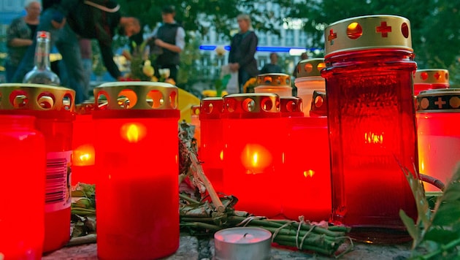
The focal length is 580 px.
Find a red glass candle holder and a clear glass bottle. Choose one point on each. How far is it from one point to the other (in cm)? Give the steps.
Red glass candle holder: pixel (372, 125), depth ≈ 46.9 cm
Clear glass bottle: pixel (42, 63), depth ≈ 98.7 cm
Gap in the image plane ≈ 44.5 cm
Depth gap = 98.7 − 46.9 = 51.8 cm
Total distance = √(gap in the image plane² + depth gap²) = √(44.5² + 51.8²) = 68.3 cm
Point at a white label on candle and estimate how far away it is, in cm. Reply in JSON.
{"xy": [58, 181], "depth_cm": 45.5}
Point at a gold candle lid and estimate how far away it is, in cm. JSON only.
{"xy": [368, 33], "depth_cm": 45.4}
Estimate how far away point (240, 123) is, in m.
0.516
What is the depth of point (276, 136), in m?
0.520
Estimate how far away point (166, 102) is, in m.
0.445
